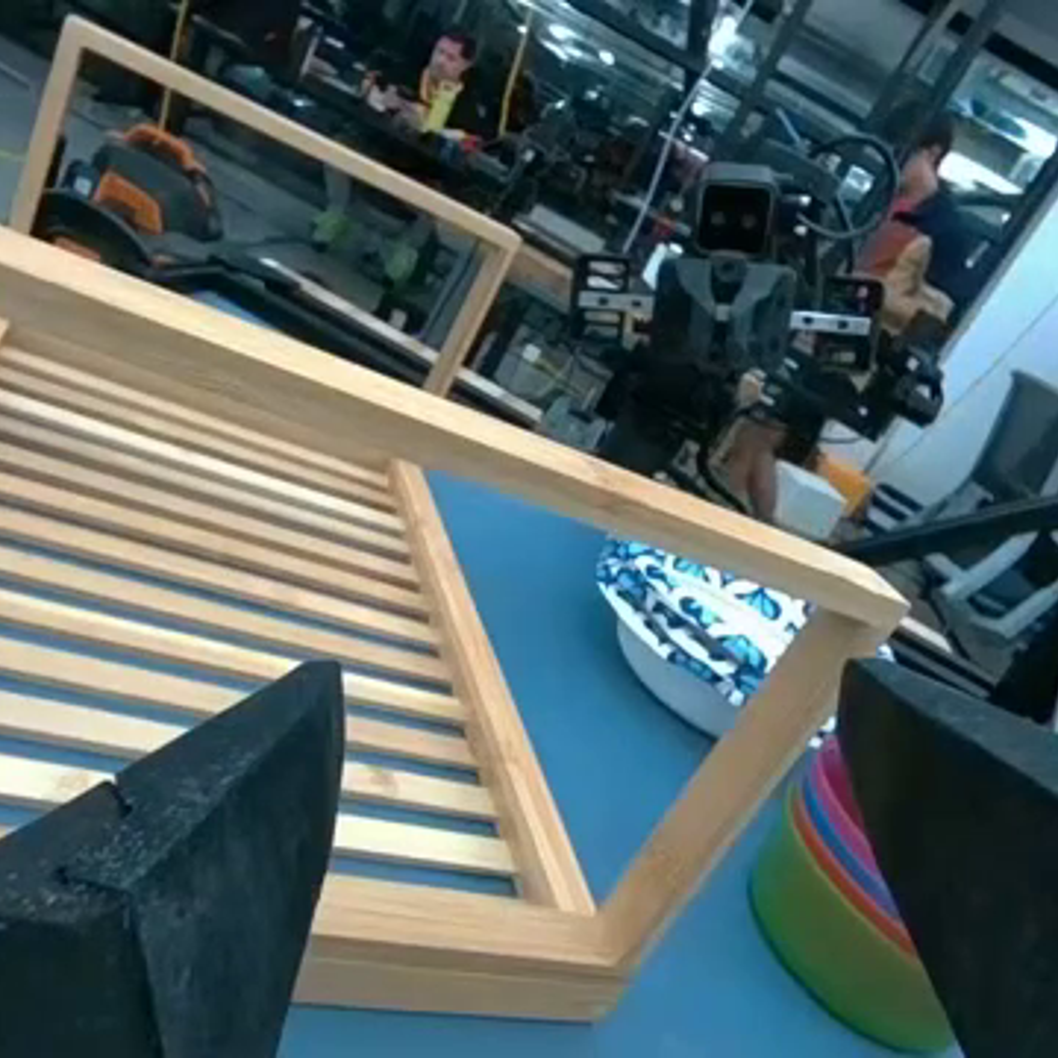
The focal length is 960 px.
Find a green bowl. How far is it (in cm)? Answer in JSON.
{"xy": [847, 965], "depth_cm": 36.1}
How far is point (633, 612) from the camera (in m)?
0.493
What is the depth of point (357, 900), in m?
0.255
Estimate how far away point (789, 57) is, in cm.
459.7
